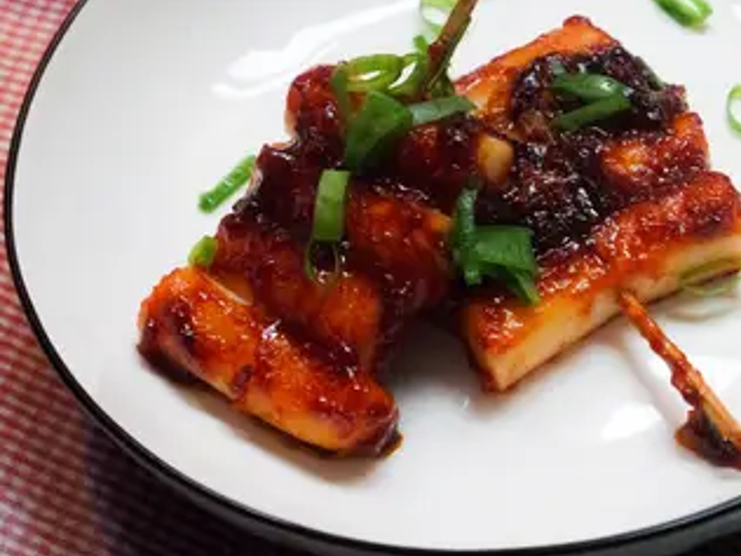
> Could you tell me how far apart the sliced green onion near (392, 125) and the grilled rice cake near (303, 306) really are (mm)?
42 millimetres
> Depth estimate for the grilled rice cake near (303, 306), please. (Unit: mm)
562 millimetres
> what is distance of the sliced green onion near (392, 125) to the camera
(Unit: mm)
576 millimetres
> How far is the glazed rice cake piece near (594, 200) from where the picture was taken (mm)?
591 millimetres
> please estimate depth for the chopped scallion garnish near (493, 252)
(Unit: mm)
565 millimetres
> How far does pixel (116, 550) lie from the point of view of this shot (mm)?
572 millimetres
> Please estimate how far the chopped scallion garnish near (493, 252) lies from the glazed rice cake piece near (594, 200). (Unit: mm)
35 millimetres
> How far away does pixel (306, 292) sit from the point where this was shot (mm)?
562 millimetres
